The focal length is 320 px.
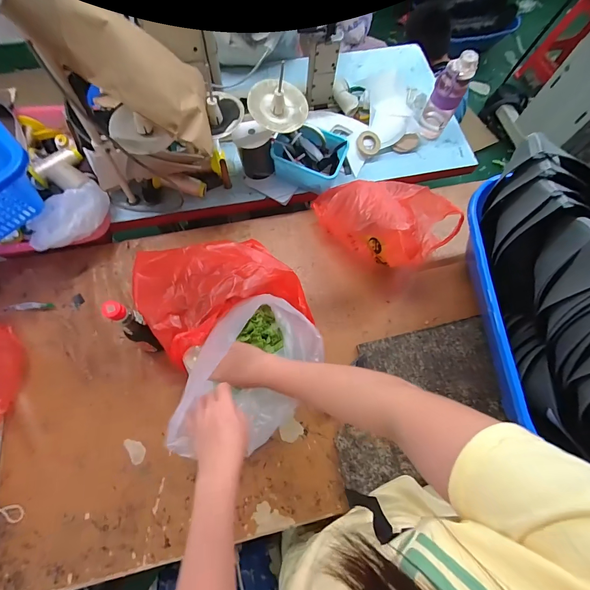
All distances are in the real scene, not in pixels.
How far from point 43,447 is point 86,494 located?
0.13 m

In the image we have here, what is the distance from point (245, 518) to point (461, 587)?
1.716ft

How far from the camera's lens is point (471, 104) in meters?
1.98

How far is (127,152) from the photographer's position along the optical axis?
60.8 cm

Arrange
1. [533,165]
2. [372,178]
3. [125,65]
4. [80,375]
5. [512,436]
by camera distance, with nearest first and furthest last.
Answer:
1. [512,436]
2. [125,65]
3. [533,165]
4. [80,375]
5. [372,178]

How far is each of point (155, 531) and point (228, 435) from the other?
381 mm

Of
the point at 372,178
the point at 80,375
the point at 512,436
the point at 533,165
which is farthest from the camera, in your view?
the point at 372,178

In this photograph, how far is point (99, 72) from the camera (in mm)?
464

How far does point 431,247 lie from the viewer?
0.80m

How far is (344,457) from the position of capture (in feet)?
2.11

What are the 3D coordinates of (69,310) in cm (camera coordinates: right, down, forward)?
(-52.1, 3.5, 73.8)

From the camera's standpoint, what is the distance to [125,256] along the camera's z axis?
791 mm

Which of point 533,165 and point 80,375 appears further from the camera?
point 80,375

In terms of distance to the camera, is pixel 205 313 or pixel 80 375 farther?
pixel 80 375

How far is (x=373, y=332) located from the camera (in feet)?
2.48

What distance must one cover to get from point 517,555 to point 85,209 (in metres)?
0.85

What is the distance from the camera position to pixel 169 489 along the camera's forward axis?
631mm

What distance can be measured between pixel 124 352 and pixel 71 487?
0.27 meters

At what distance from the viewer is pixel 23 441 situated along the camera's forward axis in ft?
2.10

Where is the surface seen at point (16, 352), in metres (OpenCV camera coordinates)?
(-0.588, 0.120, 0.672)

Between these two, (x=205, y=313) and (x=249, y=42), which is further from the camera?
(x=249, y=42)

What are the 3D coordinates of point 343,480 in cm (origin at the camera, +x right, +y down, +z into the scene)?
(9.7, 37.3, 64.1)

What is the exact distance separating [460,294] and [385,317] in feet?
0.66
